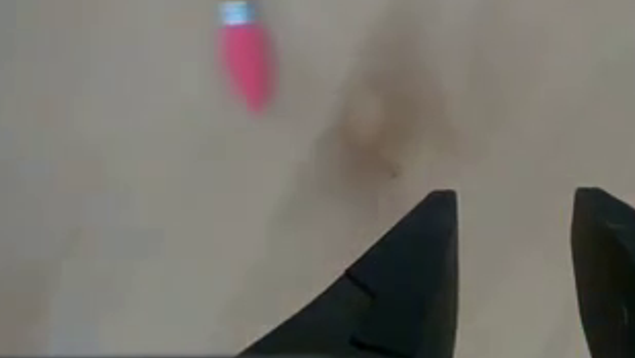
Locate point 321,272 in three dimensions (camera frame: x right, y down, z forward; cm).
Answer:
(0.2, 2.8, 20.8)

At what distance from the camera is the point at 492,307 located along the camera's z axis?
8.17 inches

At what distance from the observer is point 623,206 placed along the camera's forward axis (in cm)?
8.8

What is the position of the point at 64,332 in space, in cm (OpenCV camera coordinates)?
(-7.2, 4.4, 21.7)

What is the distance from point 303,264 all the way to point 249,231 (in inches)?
0.73

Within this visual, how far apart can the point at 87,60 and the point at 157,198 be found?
0.142 feet

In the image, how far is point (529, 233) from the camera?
0.202 m

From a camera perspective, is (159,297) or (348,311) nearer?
(348,311)

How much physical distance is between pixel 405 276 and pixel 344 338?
0.014 meters

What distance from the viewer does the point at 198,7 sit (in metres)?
0.193

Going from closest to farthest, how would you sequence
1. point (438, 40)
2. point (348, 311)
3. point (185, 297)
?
point (348, 311)
point (438, 40)
point (185, 297)

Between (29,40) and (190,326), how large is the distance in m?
0.093

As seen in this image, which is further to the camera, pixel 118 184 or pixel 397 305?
pixel 118 184

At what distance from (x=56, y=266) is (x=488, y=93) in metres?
0.135

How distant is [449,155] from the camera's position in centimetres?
19.8

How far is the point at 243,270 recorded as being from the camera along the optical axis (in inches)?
8.25

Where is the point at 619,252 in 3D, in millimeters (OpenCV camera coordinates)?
(36, 9, 75)

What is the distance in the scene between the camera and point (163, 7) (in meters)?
0.194

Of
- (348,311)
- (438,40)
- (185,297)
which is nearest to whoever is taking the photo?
(348,311)

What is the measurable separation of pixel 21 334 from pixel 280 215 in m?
0.082

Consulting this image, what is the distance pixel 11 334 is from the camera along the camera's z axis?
218 mm

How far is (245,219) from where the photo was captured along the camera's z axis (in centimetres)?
20.6
